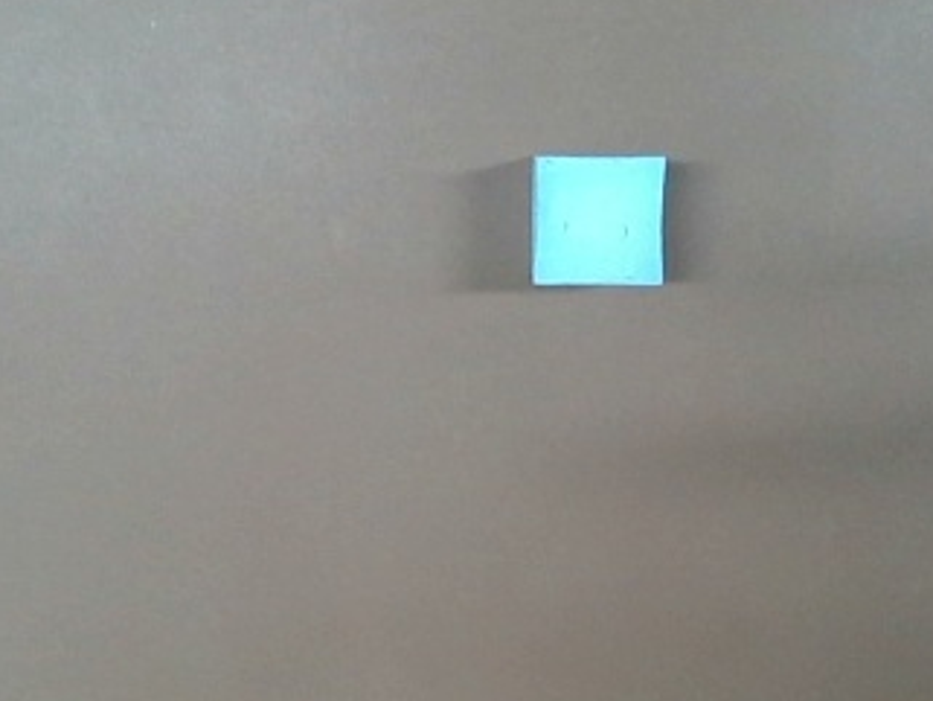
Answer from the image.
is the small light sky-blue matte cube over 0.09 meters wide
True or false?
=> False.
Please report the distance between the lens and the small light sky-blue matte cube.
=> 0.533 meters.
